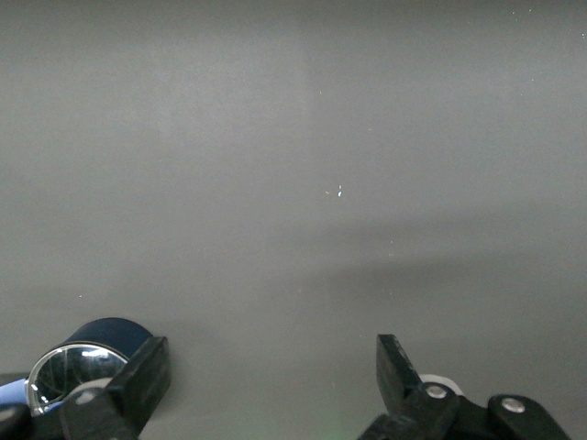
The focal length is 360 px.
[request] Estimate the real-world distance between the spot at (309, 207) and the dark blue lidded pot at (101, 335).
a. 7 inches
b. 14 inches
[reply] b
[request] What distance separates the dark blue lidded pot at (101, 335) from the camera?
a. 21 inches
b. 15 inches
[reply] a
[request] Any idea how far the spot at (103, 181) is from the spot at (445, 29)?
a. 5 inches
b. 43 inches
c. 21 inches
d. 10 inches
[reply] c
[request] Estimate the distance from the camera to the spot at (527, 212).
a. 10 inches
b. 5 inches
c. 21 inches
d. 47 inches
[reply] c
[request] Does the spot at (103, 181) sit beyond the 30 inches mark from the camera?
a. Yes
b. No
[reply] b
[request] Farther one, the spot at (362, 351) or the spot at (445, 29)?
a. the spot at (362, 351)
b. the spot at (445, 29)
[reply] a
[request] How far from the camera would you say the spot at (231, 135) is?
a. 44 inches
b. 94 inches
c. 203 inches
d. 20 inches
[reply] d
